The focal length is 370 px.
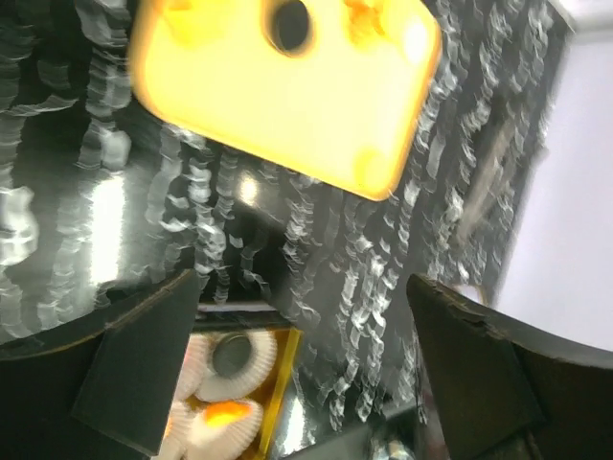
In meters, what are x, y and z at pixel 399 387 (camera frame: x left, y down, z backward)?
(-0.155, 0.260, -0.627)

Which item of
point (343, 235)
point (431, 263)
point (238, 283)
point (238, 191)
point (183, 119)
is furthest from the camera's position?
point (431, 263)

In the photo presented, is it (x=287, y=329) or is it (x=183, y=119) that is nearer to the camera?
(x=183, y=119)

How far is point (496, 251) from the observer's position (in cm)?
72.4

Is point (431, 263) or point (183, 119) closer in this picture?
point (183, 119)

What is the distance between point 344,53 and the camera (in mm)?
373

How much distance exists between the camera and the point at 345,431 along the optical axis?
55.8 centimetres

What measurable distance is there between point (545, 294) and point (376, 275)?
0.47m

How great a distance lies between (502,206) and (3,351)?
753 millimetres

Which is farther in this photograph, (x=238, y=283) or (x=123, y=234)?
(x=238, y=283)

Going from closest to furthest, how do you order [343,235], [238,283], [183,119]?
[183,119], [238,283], [343,235]

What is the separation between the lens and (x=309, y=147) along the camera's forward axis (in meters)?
0.38

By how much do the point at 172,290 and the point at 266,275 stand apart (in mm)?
270

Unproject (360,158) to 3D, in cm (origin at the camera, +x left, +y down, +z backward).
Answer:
(-6.0, -8.5, -42.5)

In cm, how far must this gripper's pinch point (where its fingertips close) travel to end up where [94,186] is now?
20.2

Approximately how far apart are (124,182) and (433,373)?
255 millimetres

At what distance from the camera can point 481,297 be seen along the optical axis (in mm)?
728

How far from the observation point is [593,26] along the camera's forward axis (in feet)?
2.27

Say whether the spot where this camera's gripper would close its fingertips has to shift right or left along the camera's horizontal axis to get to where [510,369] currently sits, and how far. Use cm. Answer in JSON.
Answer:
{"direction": "right", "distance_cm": 4.3}

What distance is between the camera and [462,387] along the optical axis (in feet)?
0.32

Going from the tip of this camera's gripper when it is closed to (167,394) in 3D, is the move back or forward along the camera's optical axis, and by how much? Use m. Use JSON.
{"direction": "back", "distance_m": 0.033}

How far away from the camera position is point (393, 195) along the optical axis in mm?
483

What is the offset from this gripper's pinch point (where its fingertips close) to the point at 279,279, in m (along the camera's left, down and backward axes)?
(0.029, 0.030, -0.252)

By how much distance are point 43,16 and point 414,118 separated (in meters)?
0.38

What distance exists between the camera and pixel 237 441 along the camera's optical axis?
1.298ft

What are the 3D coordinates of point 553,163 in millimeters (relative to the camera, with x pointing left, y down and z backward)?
(-497, -142, -748)

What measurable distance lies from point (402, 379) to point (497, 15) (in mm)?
574
